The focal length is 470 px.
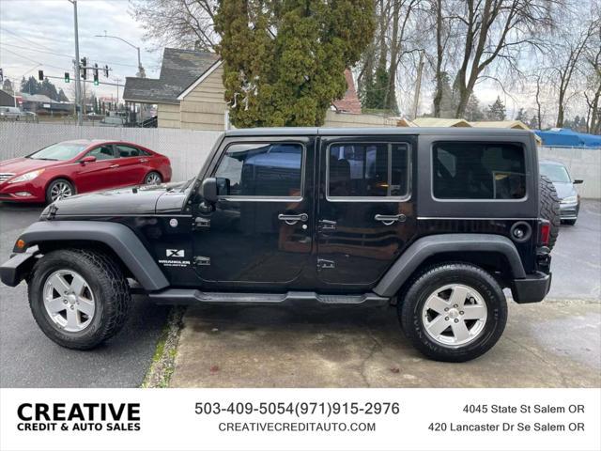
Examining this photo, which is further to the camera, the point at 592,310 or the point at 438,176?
the point at 592,310

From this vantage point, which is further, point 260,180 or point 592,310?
point 592,310

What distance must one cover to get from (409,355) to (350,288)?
784 millimetres

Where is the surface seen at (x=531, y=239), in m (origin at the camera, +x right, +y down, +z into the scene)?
(1.89, 0.11, 3.85)

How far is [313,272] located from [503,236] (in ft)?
5.25

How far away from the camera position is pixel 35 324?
4.40 metres

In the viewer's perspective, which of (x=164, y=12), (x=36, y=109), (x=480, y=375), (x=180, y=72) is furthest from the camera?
(x=36, y=109)

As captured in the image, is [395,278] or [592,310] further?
[592,310]

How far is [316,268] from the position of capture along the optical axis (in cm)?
392

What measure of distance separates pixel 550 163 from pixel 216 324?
11423mm

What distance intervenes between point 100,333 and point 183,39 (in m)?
29.0

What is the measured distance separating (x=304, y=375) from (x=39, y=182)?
831 centimetres

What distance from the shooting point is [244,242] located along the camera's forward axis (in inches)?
153

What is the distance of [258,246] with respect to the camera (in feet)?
12.7

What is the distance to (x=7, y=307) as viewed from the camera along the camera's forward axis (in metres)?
4.77

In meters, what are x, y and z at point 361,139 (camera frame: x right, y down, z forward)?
(0.50, -0.70, 3.84)

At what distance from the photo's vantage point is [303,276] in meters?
3.95

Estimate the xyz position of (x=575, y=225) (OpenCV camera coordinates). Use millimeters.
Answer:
(6701, 11, 11438)

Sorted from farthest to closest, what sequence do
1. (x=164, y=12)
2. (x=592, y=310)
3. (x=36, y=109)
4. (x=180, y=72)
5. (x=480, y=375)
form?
1. (x=36, y=109)
2. (x=164, y=12)
3. (x=180, y=72)
4. (x=592, y=310)
5. (x=480, y=375)

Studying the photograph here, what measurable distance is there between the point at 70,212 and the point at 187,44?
2847 cm

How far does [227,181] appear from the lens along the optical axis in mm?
3896

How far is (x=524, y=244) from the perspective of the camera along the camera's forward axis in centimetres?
386

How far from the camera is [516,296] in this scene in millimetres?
3957
